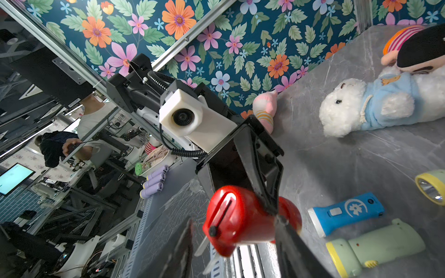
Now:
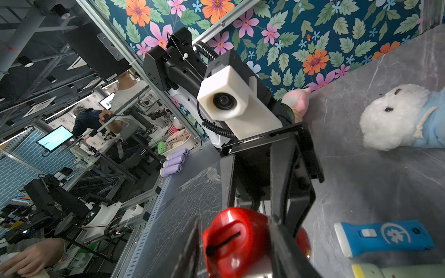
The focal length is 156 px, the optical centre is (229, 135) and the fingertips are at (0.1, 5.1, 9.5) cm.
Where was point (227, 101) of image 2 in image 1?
[186, 117]
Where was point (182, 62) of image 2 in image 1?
[142, 85]
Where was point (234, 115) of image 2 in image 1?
[194, 126]
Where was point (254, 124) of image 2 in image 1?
[214, 132]
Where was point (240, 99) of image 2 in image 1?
[197, 110]
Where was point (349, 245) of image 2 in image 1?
[321, 226]
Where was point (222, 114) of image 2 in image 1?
[184, 129]
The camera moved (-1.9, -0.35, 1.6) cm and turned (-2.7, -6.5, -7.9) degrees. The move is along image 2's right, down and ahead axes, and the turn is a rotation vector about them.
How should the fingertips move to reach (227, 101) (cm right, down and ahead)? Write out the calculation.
Match in image 1: (186, 117)
Lens distortion: small
Corrected for the turn = (186, 117) rotated by (2.7, 6.5, 7.9) degrees = (208, 106)
Parallax in x = 208 - 227 = -19 px
Pixels from centre = 208 - 229 = -21 px
Depth = (focal length * move right - pixels from centre * move ahead) / parallax = (156 * (-1.9) - (-21) * 1.6) / (-19) = (-296.4 - (-33.6)) / (-19) = -262.8 / (-19) = 13.8 cm
Right of the camera: about -0.2 cm
Down from the camera: about -2.8 cm
From the fingertips = (right, down, depth) - fingertips = (-0.2, -2.8, 13.8) - (0.1, 5.1, 9.5) = (-0.3, -7.9, 4.3) cm
Is that point where the fingertips would close? no
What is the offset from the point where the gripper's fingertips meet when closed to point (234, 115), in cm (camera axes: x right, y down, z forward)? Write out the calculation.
Match in image 1: (194, 126)
Lens distortion: small
Corrected for the turn = (194, 126) rotated by (2.7, 6.5, 7.9) degrees = (214, 115)
Parallax in x = 214 - 234 = -20 px
Pixels from centre = 214 - 229 = -15 px
Depth = (focal length * move right - pixels from centre * move ahead) / parallax = (156 * (-1.9) - (-15) * 1.6) / (-20) = (-296.4 - (-24)) / (-20) = -272.4 / (-20) = 13.6 cm
Right of the camera = (x - centre x) * depth / focal length = (234 - 229) * 13.6 / 156 = 0.4 cm
Down from the camera = (y - centre y) * depth / focal length = (115 - 135) * 13.6 / 156 = -1.7 cm
From the fingertips = (right, down, depth) - fingertips = (0.4, -1.7, 13.6) - (0.1, 5.1, 9.5) = (0.3, -6.8, 4.1) cm
Is that point where the fingertips would close? no
